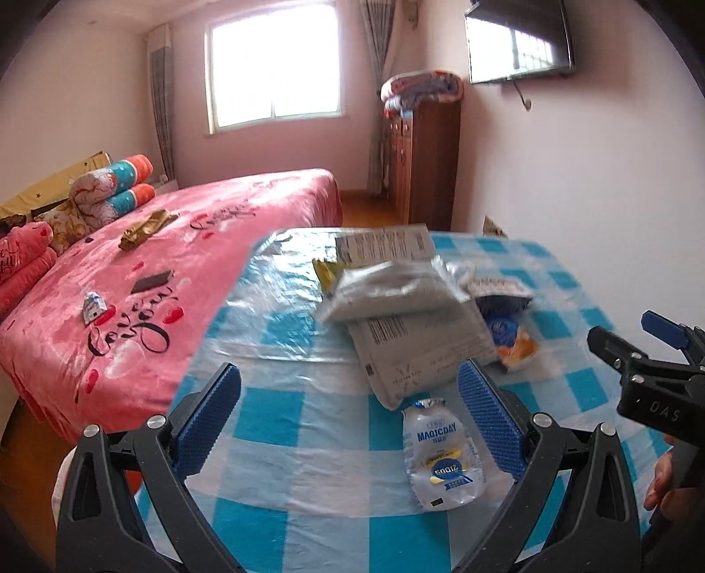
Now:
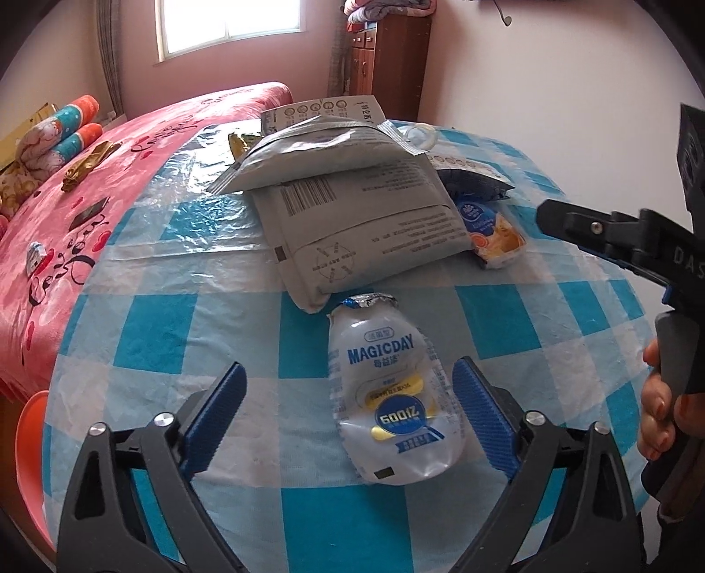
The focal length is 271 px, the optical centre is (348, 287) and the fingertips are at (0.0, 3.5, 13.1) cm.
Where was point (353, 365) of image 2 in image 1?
[420, 442]
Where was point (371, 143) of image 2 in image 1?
[432, 293]
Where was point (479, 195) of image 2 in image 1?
[507, 311]
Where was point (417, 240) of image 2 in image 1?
[460, 359]
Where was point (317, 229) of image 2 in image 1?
[396, 355]
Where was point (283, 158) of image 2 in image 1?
[370, 301]
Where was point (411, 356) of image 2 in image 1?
[454, 436]
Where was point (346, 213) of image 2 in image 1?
[414, 344]
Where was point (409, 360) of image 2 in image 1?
[453, 438]
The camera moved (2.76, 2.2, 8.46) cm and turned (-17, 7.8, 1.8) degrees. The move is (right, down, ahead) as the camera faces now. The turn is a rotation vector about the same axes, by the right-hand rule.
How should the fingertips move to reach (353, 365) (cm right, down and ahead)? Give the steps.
Match in image 1: (420, 442)
Lens distortion: too large to triangulate
Depth by eye ≈ 11.4 cm
Right of the camera = (x - centre x) * depth / focal length = (353 - 348) * 11.4 / 271 = 0.2 cm
Down from the camera = (y - centre y) * depth / focal length = (365 - 287) * 11.4 / 271 = 3.3 cm
From the fingertips = (right, down, depth) - fingertips = (0.2, 3.3, 11.4) - (0.0, 3.5, 13.1) = (0.2, -0.2, -1.7) cm
Would the fingertips close on that exact spot? yes
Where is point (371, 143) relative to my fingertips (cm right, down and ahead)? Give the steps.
Match in image 1: (432, 293)
Lens distortion: too large to triangulate
Depth by eye ≈ 15.4 cm
Right of the camera ≈ 1.5 cm
Down from the camera ≈ -9.1 cm
From the fingertips = (right, down, depth) - fingertips = (1.5, -9.1, 15.4) - (0.0, 3.5, 13.1) = (1.5, -12.6, 2.3) cm
Would the fingertips close on that exact spot? no
